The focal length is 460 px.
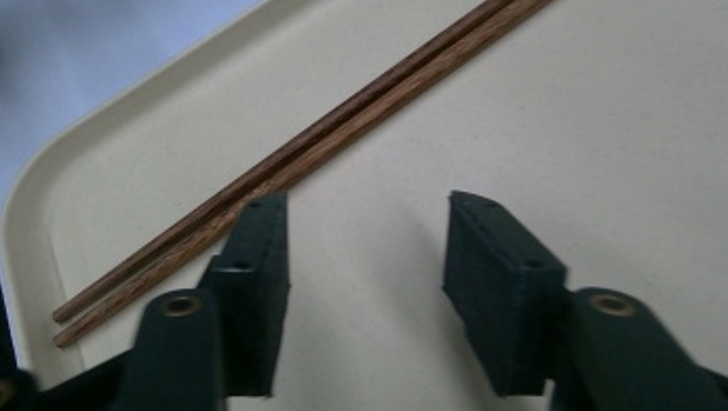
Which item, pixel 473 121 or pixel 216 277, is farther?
pixel 473 121

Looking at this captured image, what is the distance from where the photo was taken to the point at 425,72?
0.155 meters

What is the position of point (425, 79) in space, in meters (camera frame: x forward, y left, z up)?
(0.155, -0.020, 0.042)

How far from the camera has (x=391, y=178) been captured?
147 millimetres

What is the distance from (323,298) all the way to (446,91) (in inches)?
3.11

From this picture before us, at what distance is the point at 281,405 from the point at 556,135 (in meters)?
0.112

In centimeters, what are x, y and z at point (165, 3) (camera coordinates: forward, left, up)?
(20.4, 9.2, 9.4)

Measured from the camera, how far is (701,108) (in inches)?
5.43

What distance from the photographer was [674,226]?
0.417 feet

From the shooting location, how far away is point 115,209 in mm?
160

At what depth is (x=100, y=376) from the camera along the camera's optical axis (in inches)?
2.43

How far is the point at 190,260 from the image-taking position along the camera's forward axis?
14.8 centimetres

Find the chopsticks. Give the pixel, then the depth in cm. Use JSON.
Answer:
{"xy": [359, 106], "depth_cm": 15.7}

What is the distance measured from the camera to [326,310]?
134 mm

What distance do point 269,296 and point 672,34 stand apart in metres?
0.149

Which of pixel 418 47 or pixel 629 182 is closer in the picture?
pixel 629 182

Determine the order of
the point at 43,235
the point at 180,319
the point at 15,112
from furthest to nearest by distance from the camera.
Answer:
the point at 15,112 → the point at 43,235 → the point at 180,319

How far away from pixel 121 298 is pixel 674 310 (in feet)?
0.517
